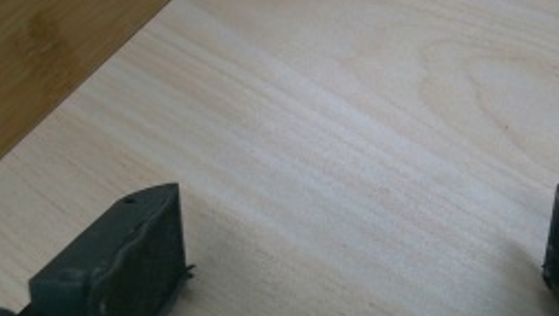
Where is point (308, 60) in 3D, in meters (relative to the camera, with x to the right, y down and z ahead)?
(0.008, -0.027, 0.133)

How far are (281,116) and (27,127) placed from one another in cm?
6.4

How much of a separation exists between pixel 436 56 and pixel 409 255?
59mm

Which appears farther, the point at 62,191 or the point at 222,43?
the point at 222,43

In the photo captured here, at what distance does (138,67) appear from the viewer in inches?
5.39

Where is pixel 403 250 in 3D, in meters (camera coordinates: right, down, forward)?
(0.027, 0.020, 0.103)

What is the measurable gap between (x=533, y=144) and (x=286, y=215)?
0.06m

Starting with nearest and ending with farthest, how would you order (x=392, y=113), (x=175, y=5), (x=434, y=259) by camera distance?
(x=434, y=259)
(x=392, y=113)
(x=175, y=5)

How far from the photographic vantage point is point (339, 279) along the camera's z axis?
0.333ft

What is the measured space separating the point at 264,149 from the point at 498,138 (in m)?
0.06

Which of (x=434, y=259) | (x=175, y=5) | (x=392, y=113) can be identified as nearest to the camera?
(x=434, y=259)

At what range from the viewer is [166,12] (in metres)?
0.15

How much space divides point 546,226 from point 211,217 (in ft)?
0.25

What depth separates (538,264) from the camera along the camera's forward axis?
0.323 ft

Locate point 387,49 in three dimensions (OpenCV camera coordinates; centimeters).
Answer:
(3.0, -3.0, 13.3)

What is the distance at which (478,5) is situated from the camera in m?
0.14

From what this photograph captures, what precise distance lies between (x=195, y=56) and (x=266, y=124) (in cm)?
3.1

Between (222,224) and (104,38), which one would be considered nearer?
(222,224)

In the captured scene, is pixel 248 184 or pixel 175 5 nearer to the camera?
pixel 248 184

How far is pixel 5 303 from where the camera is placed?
105 mm

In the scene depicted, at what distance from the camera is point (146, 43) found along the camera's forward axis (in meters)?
0.14

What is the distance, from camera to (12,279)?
0.355 feet

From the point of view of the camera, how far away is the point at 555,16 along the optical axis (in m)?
0.13
